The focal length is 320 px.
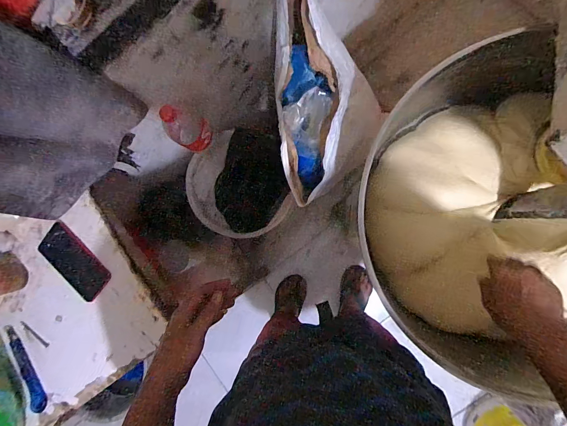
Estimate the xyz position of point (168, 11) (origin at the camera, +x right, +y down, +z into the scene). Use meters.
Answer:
(-0.197, -0.344, 0.543)

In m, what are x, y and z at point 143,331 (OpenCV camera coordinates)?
(-0.269, 0.227, 0.607)

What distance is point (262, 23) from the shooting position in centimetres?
69.5

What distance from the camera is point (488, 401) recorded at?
1.083 metres

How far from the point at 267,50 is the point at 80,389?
84.5 cm

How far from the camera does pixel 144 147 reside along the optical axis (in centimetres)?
78.6

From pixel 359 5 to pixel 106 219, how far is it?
839 millimetres

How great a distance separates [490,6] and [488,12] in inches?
0.85

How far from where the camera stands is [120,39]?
0.536m

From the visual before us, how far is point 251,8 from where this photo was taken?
64.2 cm

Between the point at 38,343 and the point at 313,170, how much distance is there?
673 mm

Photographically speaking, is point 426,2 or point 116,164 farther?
point 426,2

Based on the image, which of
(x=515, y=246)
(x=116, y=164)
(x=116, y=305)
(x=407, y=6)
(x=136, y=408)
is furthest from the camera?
(x=407, y=6)

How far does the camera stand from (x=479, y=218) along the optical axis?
55.1cm

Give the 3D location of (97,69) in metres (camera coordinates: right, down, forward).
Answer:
(-0.323, -0.248, 0.550)

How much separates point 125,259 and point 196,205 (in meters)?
0.367

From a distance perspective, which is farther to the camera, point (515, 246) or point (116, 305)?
point (116, 305)

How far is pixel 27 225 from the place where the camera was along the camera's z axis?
0.644 m

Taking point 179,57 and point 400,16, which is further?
point 400,16

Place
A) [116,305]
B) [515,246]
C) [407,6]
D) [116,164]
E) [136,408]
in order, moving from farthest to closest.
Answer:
[407,6]
[116,164]
[116,305]
[515,246]
[136,408]

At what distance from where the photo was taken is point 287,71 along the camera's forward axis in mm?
594

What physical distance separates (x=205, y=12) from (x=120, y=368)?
0.684m

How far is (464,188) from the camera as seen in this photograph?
21.56 inches
